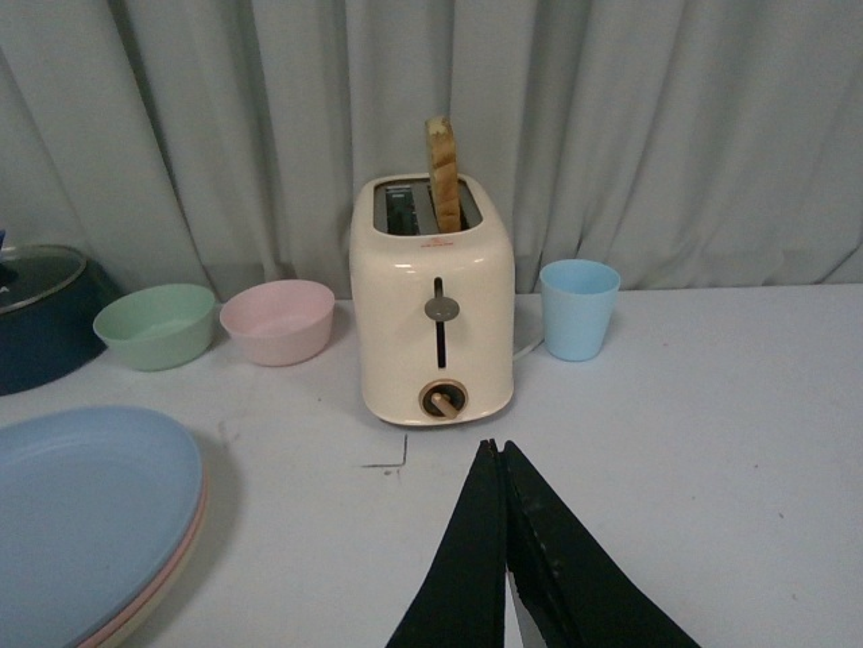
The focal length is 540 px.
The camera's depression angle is 32 degrees.
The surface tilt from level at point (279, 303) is 60 degrees.
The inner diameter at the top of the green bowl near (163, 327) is 11cm.
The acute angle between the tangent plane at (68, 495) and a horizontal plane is 1 degree.
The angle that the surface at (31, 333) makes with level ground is 84 degrees.
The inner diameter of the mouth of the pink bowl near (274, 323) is 11cm.
